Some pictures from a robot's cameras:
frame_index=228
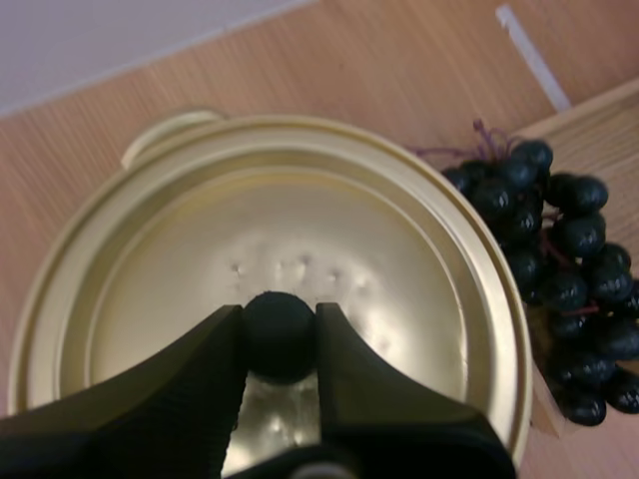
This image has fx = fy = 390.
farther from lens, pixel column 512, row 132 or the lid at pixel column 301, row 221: pixel column 512, row 132
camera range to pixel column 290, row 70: 26cm
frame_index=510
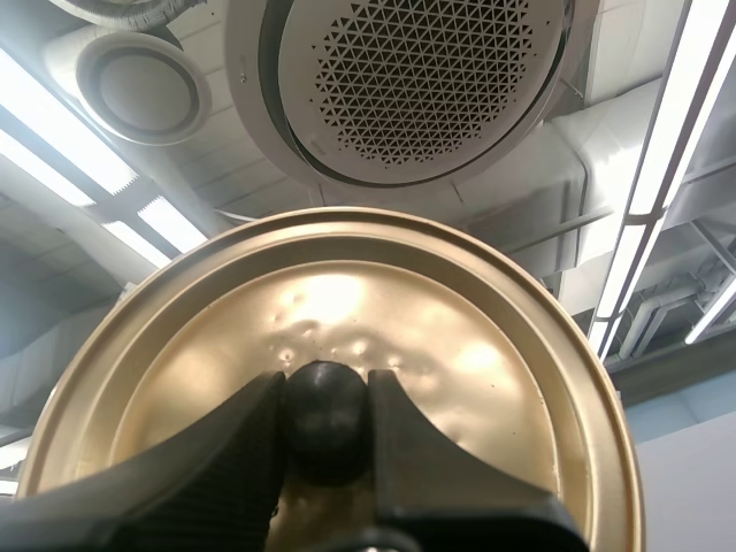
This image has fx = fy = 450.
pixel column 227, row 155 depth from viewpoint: 195cm
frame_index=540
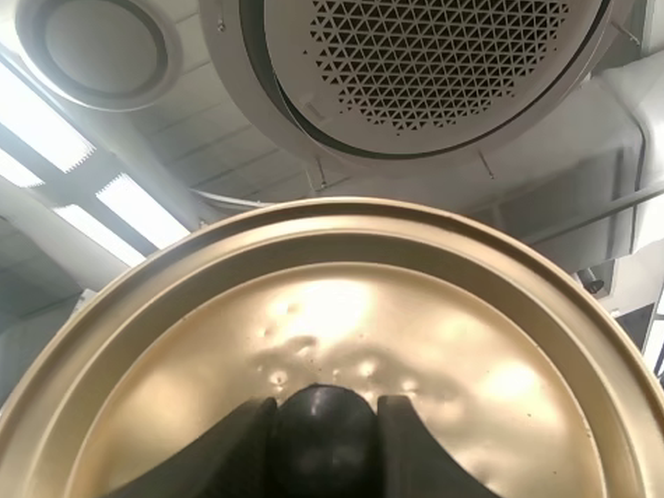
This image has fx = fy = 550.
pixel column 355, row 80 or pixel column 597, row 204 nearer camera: pixel column 355, row 80
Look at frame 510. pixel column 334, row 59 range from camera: 109cm
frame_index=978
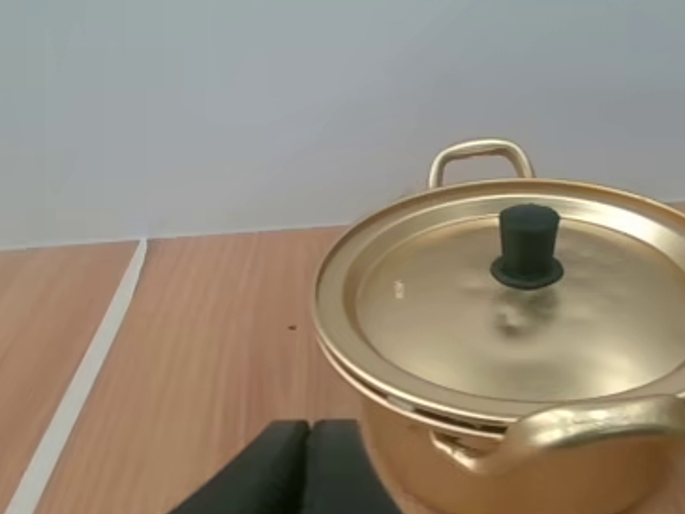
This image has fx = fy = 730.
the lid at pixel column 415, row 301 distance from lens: 28cm
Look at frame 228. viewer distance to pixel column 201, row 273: 15cm
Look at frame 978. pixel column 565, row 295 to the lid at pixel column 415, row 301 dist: 6cm
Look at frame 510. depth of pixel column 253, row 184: 205cm
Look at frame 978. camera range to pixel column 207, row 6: 44cm
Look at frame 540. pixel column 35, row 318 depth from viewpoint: 265cm
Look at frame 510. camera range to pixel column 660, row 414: 469cm
